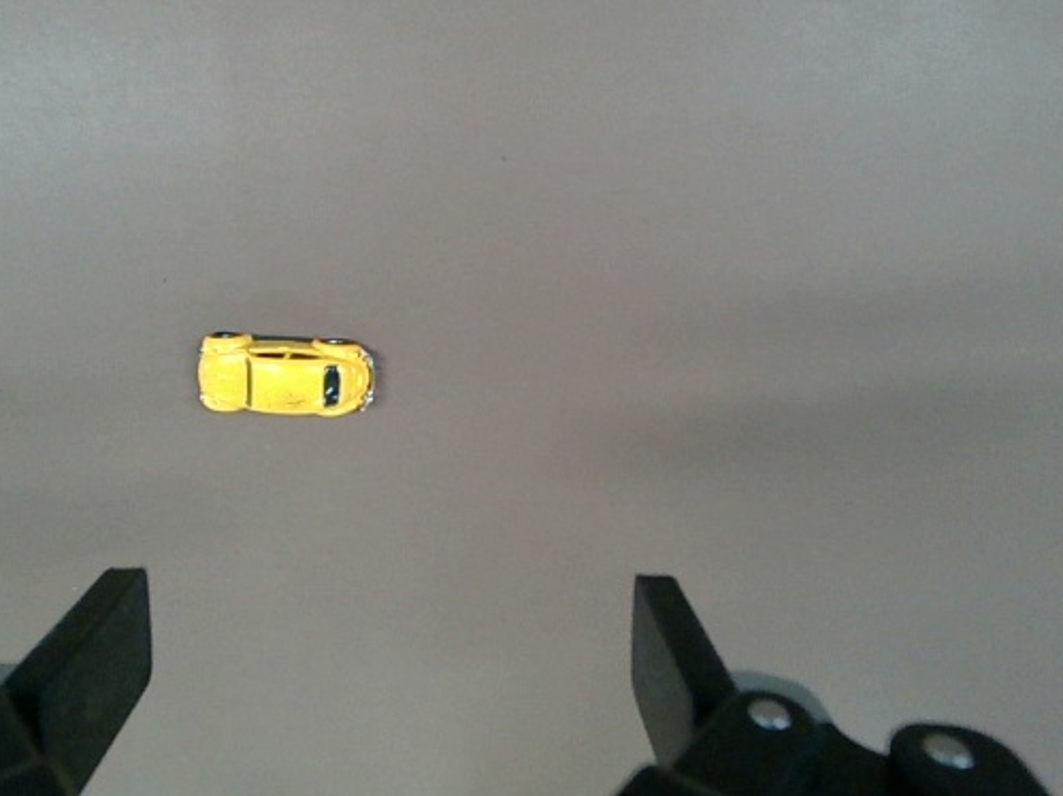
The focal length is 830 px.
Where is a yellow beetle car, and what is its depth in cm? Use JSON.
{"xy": [246, 373], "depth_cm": 49.7}
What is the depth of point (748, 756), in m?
0.097
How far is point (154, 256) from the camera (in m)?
0.516
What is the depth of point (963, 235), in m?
0.499
